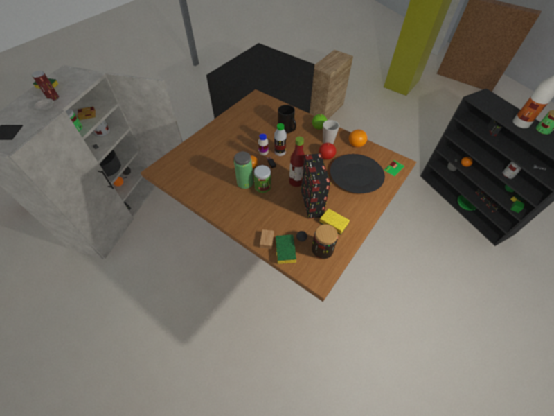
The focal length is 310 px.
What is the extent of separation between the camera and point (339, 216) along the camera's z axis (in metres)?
1.171

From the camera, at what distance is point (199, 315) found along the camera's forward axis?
5.985ft

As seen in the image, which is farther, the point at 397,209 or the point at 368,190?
the point at 397,209

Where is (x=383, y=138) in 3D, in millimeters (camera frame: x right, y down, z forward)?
(945, -619, 2763)

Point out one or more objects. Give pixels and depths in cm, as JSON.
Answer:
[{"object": "plate", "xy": [357, 173], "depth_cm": 133.7}, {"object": "bottle", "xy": [280, 140], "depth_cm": 133.3}, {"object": "jar", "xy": [324, 241], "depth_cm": 100.9}]

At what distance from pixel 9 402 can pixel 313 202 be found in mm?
1833

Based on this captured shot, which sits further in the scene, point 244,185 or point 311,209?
point 244,185

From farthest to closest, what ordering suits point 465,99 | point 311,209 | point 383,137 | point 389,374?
1. point 383,137
2. point 465,99
3. point 389,374
4. point 311,209

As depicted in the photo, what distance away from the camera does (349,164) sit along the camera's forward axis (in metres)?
1.369

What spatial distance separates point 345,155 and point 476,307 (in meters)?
1.304

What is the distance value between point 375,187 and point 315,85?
1.671m

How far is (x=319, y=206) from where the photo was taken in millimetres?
1142

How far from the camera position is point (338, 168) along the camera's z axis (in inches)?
53.13

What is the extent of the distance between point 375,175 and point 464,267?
3.855 feet

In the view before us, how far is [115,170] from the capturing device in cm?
197.7

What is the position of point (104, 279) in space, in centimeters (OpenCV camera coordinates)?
(-108.3, 44.7, 195.6)

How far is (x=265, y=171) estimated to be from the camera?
3.975 feet

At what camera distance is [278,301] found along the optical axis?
6.155 feet
